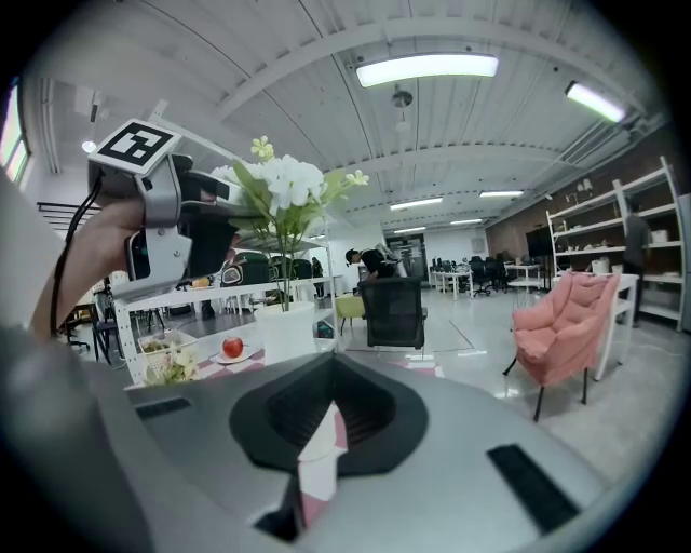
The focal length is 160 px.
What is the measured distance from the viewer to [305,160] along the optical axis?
2.27m

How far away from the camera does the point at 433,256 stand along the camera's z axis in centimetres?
501.9

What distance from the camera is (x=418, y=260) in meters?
5.09

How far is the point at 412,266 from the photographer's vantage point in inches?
202.80

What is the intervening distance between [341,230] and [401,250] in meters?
2.13

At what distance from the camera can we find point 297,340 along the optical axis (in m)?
0.18

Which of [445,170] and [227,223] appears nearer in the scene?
[227,223]

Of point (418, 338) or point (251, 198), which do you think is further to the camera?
point (418, 338)

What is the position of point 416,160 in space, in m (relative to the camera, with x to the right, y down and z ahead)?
(1.312, -1.885, 2.181)

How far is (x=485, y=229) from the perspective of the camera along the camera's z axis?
4.50 meters

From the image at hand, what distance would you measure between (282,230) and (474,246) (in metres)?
6.66

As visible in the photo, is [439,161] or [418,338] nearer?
[418,338]

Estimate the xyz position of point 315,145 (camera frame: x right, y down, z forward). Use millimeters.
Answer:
(-287, -1866, 1960)

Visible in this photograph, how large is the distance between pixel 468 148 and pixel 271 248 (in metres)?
3.42

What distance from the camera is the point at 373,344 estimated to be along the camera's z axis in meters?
1.35

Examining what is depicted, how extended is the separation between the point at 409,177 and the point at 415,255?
280.6 cm

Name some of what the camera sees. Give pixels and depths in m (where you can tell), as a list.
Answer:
- stems (283, 265)
- vase (287, 328): 0.177 m

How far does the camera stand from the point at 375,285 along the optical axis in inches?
48.61
